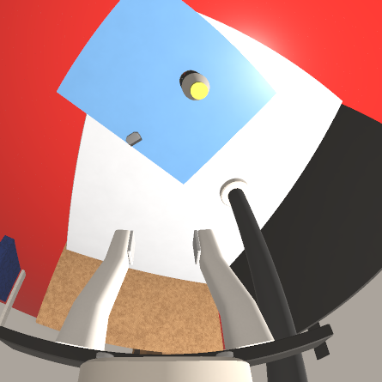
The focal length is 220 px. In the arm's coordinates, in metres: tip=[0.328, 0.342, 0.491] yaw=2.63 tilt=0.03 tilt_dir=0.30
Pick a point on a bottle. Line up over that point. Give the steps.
Bottle: pixel (196, 87)
Spot straight below the gripper: (166, 93)
Gap right in the picture ≈ 0.050 m
Gap up in the picture ≈ 0.037 m
Picture right, in the arm's axes = (cos(yaw), sin(yaw)) = (cos(2.63), sin(2.63)) = (-0.872, 0.490)
Picture up, in the arm's axes = (-sin(yaw), cos(yaw)) = (-0.490, -0.872)
Move = gap right × picture right + gap up × picture up = 0.050 × (-0.872, 0.490) + 0.037 × (-0.490, -0.872) = (-0.062, -0.008) m
New position = tip + move = (0.328, 0.342) + (-0.062, -0.008) = (0.266, 0.334) m
Distance to move = √((-0.062)² + (-0.008)²) = 0.063 m
Lined up before moving (within 0.02 m)? 0.063 ≥ 0.02, so no
